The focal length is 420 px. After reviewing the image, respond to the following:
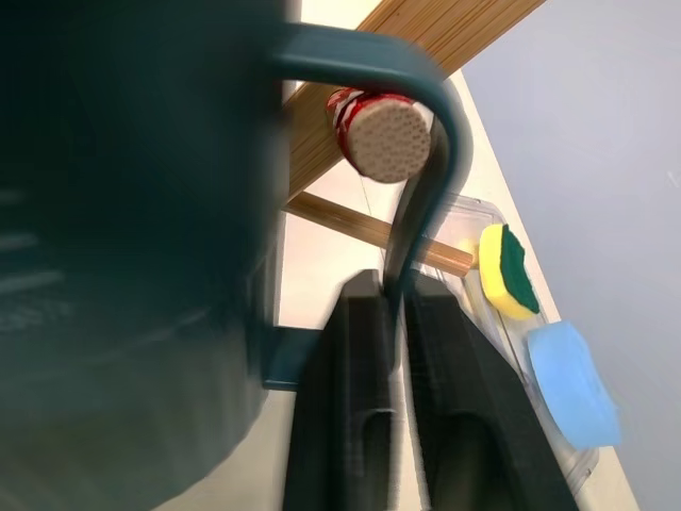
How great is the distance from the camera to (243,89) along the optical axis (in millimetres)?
63

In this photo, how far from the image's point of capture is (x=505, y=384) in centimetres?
6.3

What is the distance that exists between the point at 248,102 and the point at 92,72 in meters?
0.021

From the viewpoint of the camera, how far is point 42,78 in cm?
5.4

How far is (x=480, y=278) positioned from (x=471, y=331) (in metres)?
0.389

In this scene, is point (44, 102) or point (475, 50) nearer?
point (44, 102)

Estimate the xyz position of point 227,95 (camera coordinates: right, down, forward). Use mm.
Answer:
(-16, -24, 63)

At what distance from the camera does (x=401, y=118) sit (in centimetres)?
6.1

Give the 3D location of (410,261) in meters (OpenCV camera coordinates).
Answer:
(0.013, 0.001, 0.075)

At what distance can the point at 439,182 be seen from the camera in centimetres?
6.9

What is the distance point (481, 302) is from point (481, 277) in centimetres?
2.6

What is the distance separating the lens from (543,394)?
1.395ft

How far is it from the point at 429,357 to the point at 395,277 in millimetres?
18

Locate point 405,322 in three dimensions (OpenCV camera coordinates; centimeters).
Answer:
(1.3, 1.2, 7.5)

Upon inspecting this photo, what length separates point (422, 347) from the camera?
2.64 inches

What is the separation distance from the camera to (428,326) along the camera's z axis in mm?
70

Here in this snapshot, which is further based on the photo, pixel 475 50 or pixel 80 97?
pixel 475 50

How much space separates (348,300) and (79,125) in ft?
0.163

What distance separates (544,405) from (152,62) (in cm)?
47.4

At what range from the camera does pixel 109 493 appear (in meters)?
0.090

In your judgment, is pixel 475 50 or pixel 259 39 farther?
pixel 475 50
